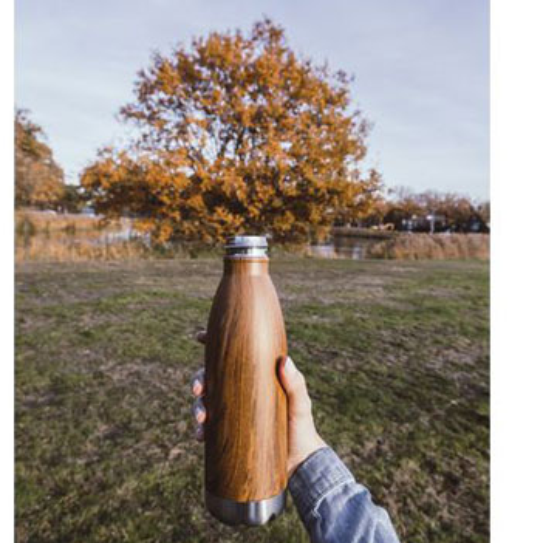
width of the wood grain water bottle near [246, 392] in cm? Return JSON.
=> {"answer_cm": 6.9}
How long is the wood grain water bottle near [246, 392] physically in cm? Return JSON.
=> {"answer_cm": 25.5}
